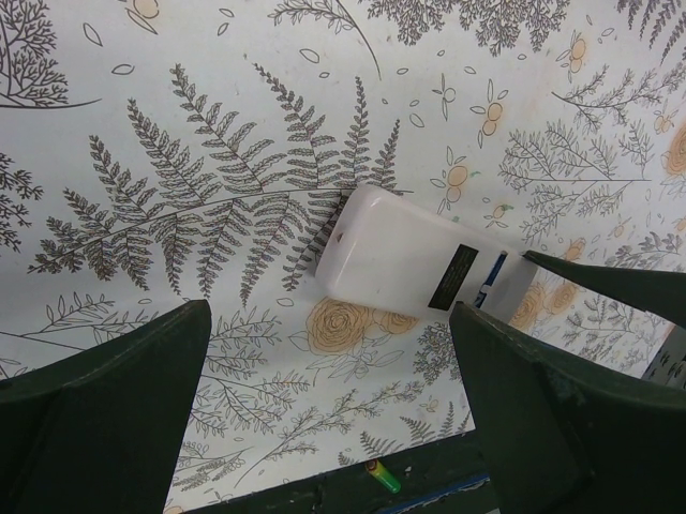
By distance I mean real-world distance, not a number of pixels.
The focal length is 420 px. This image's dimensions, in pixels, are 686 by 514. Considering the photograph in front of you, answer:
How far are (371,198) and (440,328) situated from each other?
0.119m

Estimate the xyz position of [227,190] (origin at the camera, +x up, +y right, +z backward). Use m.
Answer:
(0.029, -0.043, -0.170)

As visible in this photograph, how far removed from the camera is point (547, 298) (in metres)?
0.302

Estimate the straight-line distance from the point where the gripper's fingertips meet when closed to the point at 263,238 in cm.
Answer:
5.4

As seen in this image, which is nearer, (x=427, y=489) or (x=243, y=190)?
(x=243, y=190)

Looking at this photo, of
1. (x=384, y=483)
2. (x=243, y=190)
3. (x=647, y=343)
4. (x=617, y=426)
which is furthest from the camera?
(x=647, y=343)

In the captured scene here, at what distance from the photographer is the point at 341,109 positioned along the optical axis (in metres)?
0.177

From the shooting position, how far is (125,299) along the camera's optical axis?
169 mm

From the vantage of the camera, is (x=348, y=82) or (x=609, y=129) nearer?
(x=348, y=82)

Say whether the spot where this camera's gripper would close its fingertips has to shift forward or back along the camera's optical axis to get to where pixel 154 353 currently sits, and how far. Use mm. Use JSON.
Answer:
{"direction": "back", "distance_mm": 45}

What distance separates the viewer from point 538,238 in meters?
0.270

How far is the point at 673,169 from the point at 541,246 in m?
0.133

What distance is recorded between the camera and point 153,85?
0.144 m

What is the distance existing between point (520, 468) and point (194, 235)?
13.8cm

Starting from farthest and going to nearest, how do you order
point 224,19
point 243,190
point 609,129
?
point 609,129 → point 243,190 → point 224,19

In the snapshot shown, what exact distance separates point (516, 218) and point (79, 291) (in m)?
0.230

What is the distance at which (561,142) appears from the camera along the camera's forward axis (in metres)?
0.244

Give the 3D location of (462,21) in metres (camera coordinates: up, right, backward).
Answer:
(0.106, 0.057, -0.185)

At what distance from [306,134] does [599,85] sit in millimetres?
183

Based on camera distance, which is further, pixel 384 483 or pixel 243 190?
pixel 384 483

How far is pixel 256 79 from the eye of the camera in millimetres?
158

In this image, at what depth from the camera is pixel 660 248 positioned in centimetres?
34.8

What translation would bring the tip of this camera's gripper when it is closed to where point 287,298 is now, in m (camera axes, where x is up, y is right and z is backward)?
(0.000, -0.021, -0.054)

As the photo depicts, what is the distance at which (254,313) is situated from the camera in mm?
199

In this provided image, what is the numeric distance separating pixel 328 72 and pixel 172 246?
94mm

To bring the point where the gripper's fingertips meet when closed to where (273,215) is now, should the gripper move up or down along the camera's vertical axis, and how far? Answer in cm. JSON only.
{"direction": "up", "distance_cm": 3.8}

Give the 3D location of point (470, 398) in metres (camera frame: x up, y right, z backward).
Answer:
(-0.043, 0.042, -0.130)
